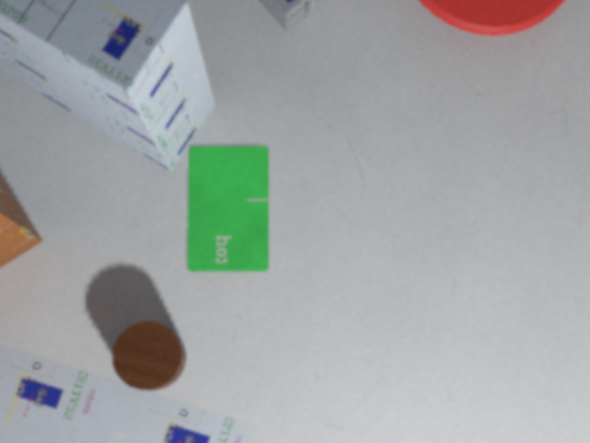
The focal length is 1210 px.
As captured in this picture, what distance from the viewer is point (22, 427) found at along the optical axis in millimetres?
811

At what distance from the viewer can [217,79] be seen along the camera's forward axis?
846 millimetres

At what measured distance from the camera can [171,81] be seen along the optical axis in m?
0.693

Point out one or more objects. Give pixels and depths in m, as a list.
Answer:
- cylinder (149,356): 0.784 m
- card (228,208): 0.832 m

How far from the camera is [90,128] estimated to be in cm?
84.1

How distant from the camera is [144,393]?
2.671 feet
